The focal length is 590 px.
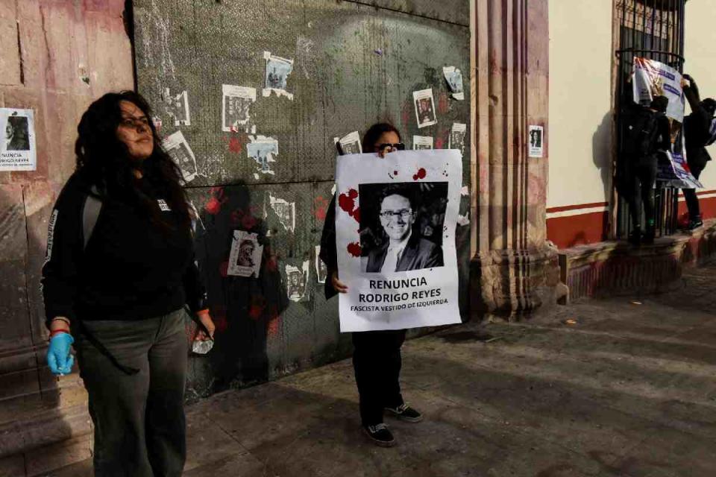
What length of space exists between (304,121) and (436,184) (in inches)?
57.3

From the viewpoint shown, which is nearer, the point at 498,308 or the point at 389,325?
the point at 389,325

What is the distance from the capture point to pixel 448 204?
3.08 metres

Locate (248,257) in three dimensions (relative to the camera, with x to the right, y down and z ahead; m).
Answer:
(-0.73, 0.13, 3.91)

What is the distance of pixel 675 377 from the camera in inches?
161

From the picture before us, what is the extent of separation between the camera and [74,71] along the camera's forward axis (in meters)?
3.04

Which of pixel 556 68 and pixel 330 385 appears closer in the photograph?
pixel 330 385

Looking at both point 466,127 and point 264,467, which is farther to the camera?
point 466,127

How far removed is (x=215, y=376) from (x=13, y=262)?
1.45 meters

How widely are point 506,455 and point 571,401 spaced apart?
0.90m

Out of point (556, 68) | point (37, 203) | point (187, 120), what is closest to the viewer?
point (37, 203)

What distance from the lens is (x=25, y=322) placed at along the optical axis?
2928mm

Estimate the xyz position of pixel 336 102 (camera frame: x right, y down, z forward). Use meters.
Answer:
(-0.16, -1.00, 4.30)

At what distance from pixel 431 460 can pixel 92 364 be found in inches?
68.2

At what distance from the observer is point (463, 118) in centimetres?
528

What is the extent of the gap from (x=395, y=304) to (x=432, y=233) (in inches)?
16.6

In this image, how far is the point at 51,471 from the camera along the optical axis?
9.60ft

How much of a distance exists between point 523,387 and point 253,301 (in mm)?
1910

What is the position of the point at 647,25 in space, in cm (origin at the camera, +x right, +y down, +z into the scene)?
(379, -279, 768)

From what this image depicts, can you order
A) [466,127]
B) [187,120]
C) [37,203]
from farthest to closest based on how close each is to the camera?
[466,127] > [187,120] > [37,203]

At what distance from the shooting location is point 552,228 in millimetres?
6402

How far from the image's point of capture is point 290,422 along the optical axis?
3453mm

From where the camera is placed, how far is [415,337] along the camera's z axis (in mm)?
5125
